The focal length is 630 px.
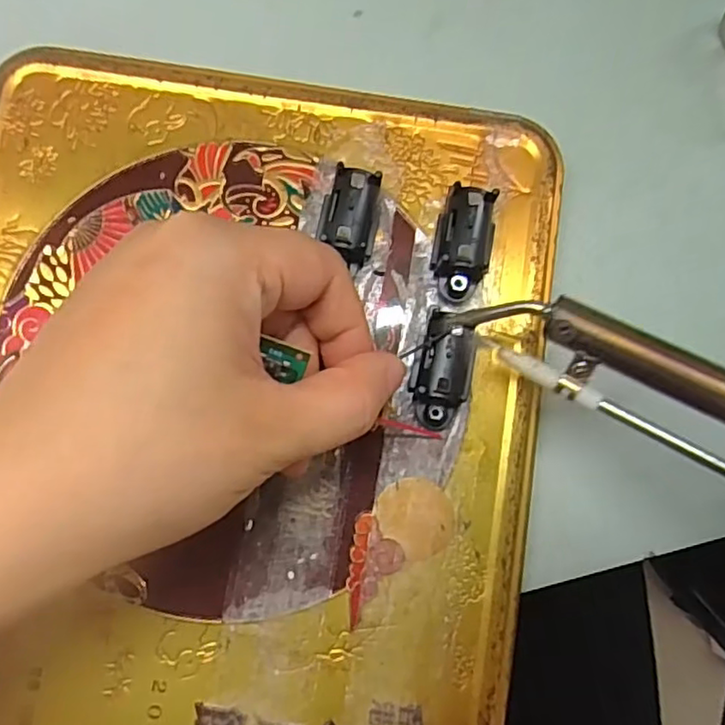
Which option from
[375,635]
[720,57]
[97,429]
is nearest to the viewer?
[97,429]

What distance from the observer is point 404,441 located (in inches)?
7.67

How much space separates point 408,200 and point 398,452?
0.082 meters

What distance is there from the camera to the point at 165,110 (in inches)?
8.22

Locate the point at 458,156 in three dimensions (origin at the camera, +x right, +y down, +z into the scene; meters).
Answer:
(0.031, -0.068, 0.208)

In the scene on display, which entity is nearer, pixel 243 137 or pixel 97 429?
pixel 97 429

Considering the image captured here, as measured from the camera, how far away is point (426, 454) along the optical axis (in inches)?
7.66

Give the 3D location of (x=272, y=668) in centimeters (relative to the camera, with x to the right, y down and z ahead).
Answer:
(-2.6, 8.9, 18.5)

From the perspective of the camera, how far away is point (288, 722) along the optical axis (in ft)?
0.599

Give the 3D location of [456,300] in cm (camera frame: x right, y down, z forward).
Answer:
(2.9, -1.9, 19.8)

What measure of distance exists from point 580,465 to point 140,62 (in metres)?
0.197

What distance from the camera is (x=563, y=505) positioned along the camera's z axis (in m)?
0.206

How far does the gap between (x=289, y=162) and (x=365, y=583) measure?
13.4 centimetres

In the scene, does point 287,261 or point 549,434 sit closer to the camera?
point 287,261

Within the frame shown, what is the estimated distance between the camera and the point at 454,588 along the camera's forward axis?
0.190 meters

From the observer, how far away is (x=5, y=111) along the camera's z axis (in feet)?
0.679

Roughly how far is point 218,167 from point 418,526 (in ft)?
0.427

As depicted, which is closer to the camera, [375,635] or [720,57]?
[375,635]

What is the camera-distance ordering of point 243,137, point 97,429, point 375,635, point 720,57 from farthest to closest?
point 720,57 → point 243,137 → point 375,635 → point 97,429

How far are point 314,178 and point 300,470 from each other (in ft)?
0.305

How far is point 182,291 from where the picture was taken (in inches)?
5.18

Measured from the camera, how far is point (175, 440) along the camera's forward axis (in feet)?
0.421

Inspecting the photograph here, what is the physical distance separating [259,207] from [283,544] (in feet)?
0.346
